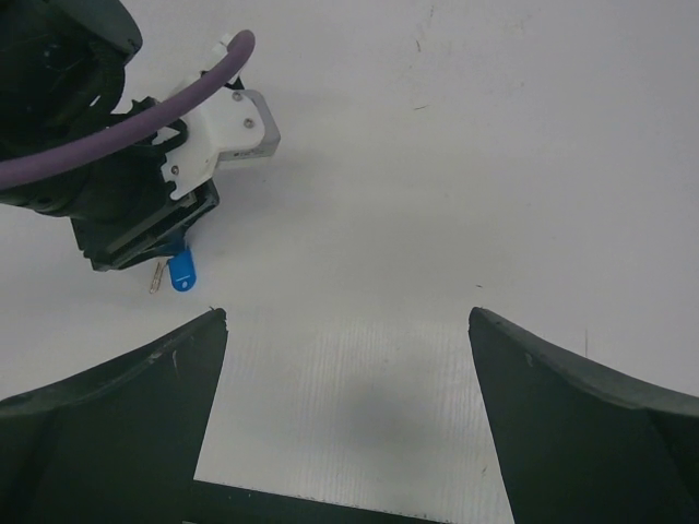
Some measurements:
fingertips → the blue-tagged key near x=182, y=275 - 26 cm
